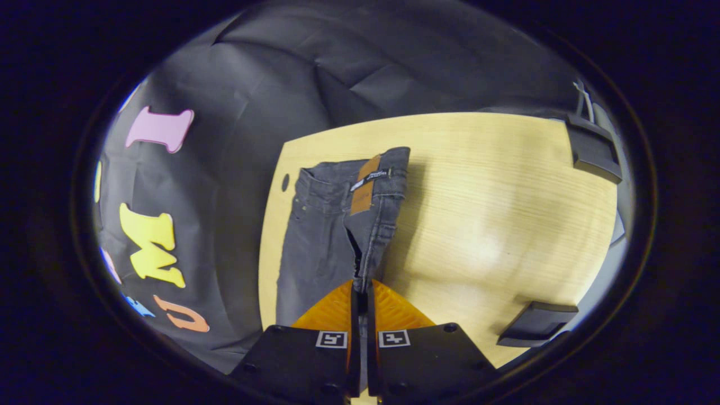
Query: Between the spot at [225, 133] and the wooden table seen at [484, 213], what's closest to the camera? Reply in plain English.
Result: Of the spot at [225, 133] and the wooden table seen at [484, 213], the camera is closer to the wooden table seen at [484, 213].
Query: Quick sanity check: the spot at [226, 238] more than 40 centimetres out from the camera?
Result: Yes.
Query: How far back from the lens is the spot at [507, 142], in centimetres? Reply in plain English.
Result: The spot at [507, 142] is at a depth of 11.3 centimetres.
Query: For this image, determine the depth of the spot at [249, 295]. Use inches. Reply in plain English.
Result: The range from the camera to the spot at [249, 295] is 23.9 inches.
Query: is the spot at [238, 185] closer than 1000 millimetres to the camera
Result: Yes.
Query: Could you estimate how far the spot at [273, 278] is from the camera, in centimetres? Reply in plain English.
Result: Seen from the camera, the spot at [273, 278] lies at a depth of 49.7 centimetres.
